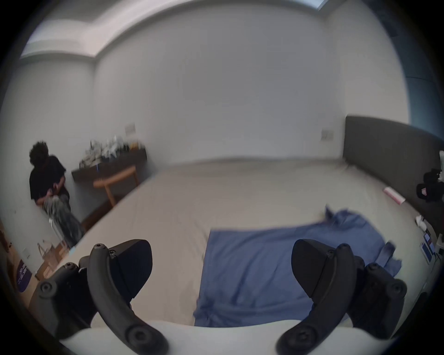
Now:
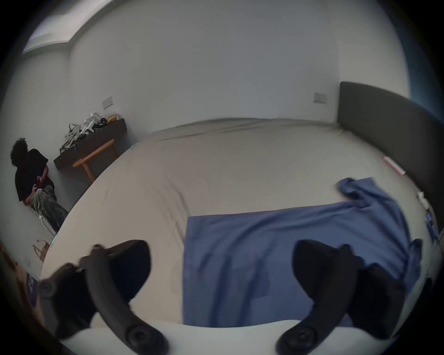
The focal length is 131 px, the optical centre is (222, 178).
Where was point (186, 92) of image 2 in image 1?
[205, 130]
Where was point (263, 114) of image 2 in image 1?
[274, 153]
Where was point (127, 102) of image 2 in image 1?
[149, 133]
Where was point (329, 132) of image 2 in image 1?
[334, 169]
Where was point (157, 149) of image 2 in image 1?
[178, 184]
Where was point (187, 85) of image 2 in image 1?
[207, 124]
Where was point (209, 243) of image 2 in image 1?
[229, 269]
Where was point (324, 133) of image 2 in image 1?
[329, 171]
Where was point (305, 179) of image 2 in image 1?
[306, 220]
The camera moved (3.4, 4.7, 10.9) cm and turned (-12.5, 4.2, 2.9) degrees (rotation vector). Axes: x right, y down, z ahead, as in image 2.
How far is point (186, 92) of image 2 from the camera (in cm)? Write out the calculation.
Match in image 1: (205, 130)
Lens distortion: too large to triangulate
Estimated depth ≈ 95.8 cm
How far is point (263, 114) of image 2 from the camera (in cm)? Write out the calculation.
Match in image 1: (274, 153)
Lens distortion: too large to triangulate
Estimated depth ≈ 106.8 cm
